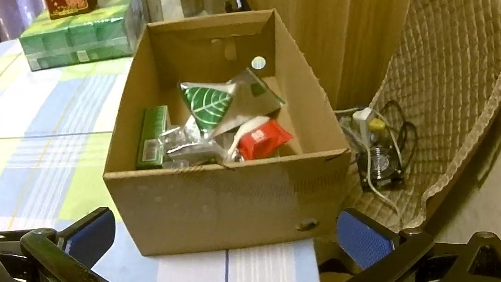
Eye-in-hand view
(1) Is the width of the cardboard box seen at (289, 197) over 10 cm? (yes/no)
Solution: Yes
(2) To reach the green carton seen at (97, 34), which way would the cardboard box seen at (289, 197) need to slide across the image, right or left?
Solution: Left
(3) With the green carton seen at (97, 34) as the destination, does the green leaf-print packet seen at (208, 100) travel closer to the camera or farther from the camera?
Solution: Farther
